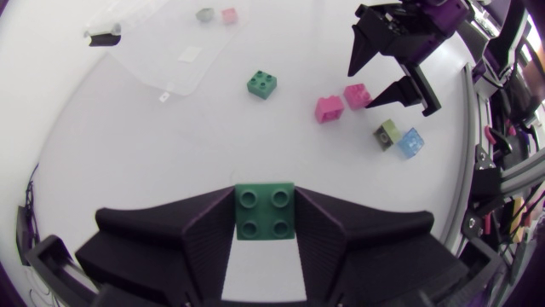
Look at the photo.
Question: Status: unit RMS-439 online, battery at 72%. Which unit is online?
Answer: The unit online is RMS-439.

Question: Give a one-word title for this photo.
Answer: Bricks

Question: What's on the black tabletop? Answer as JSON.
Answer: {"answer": "The tabletop is white, not black; it has small toy bricks on it."}

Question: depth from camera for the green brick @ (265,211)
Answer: 9.5 cm

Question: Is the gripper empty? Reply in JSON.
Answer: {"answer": "no"}

